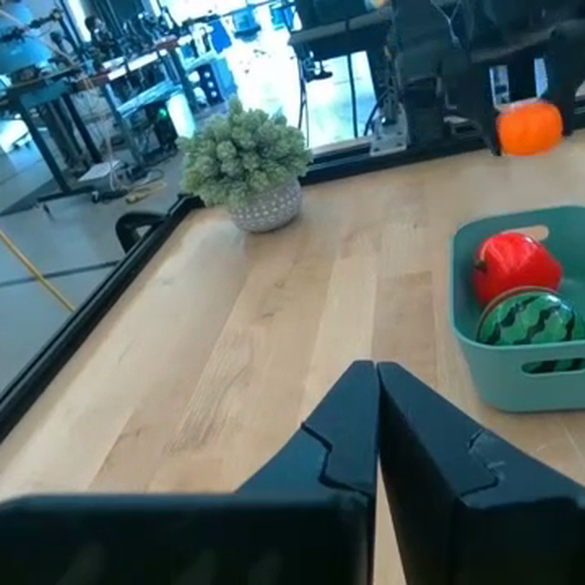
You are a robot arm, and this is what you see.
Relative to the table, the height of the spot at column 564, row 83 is 123 mm.
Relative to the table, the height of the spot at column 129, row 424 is 0 mm.
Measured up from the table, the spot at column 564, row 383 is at 25 mm.
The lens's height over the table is 247 mm.
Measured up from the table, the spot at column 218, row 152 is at 111 mm.
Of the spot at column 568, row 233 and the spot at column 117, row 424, the spot at column 568, row 233 is higher.
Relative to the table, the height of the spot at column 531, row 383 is 27 mm.
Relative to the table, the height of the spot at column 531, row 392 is 20 mm.
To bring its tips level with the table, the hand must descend 171 mm.
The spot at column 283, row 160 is 79 mm above the table.
